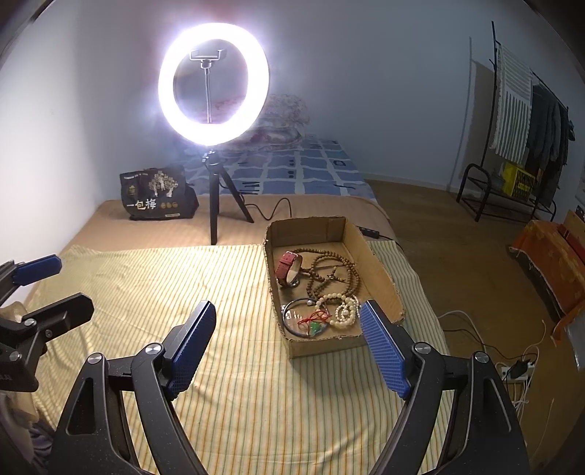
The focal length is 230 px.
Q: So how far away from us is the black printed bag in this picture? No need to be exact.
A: About 54 centimetres
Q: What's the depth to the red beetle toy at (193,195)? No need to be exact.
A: Can't see any red beetle toy
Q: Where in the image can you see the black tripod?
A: (215,205)
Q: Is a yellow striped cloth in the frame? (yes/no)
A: Yes
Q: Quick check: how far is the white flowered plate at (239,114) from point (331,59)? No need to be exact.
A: Not in frame
